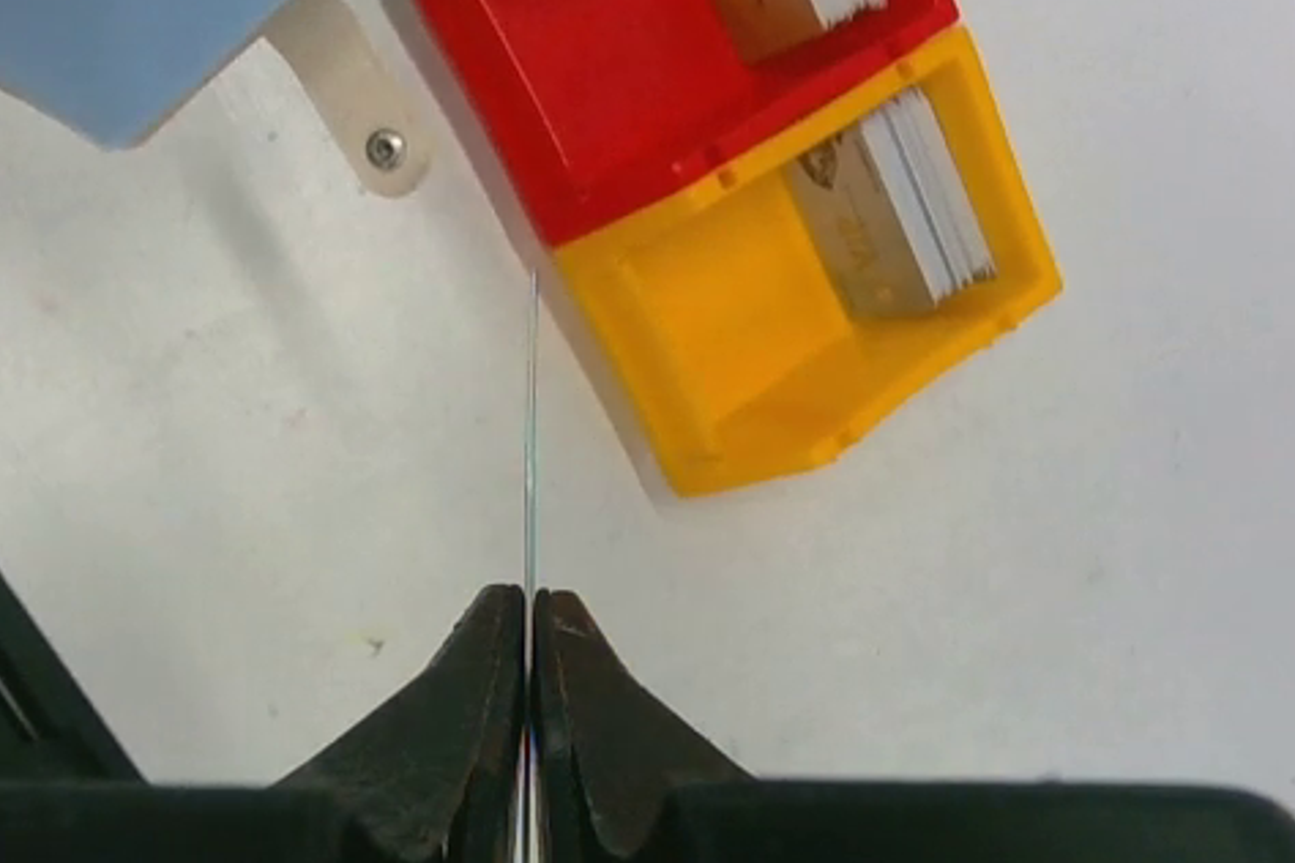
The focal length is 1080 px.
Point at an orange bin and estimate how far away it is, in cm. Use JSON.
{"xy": [730, 359], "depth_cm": 48.8}
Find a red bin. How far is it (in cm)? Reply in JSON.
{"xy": [607, 31], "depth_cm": 44.9}
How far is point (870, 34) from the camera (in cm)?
42.7
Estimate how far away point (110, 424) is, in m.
0.41
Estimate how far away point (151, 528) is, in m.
0.42
